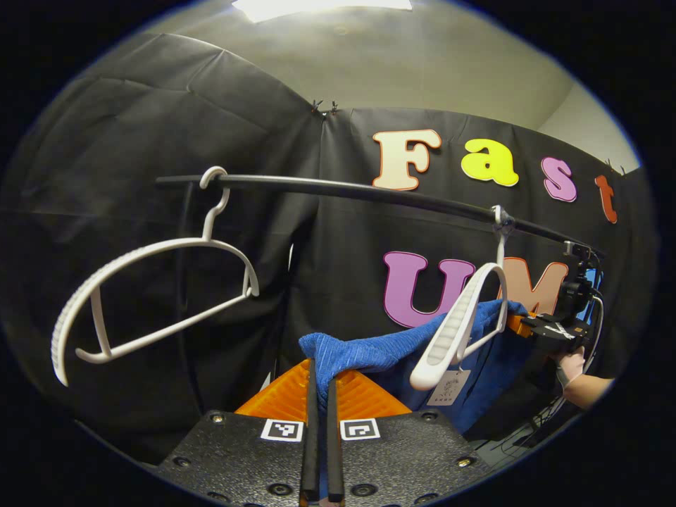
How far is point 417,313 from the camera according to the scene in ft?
2.082

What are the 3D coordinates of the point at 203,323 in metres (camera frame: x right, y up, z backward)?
(-0.343, -0.205, -0.477)

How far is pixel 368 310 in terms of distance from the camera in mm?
712

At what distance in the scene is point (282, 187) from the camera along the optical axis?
0.681 feet

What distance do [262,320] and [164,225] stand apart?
46.8 cm

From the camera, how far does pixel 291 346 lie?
79.2cm

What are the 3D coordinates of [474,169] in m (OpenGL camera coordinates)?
(0.494, 0.341, -0.650)

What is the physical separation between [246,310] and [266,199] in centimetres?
40.0

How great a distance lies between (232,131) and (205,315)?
56.9 centimetres

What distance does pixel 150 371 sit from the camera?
0.328m

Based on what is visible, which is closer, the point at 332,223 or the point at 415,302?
the point at 415,302

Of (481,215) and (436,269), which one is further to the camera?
(436,269)

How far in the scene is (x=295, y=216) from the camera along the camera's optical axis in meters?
0.756

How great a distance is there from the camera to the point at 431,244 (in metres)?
0.661

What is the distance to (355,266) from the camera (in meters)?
0.758

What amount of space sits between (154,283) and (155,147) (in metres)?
0.337
